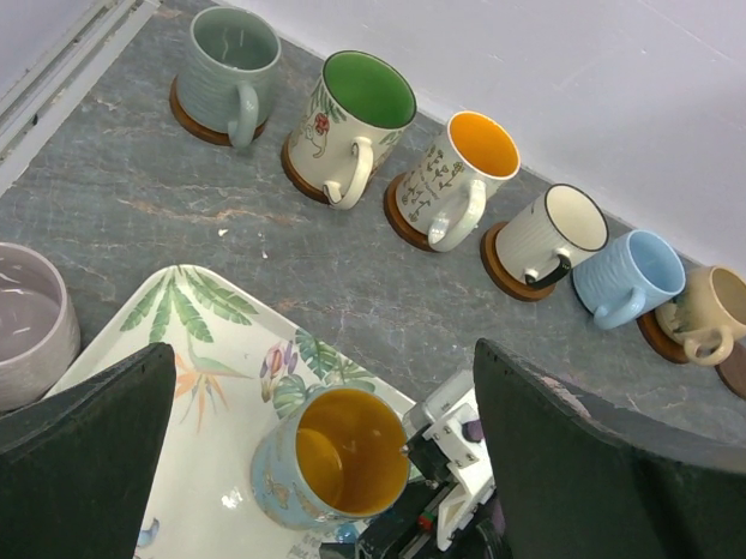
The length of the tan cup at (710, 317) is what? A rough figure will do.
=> 4 inches
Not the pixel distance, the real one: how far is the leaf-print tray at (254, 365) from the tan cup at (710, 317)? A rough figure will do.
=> 22 inches
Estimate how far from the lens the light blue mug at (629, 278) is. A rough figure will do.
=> 24 inches
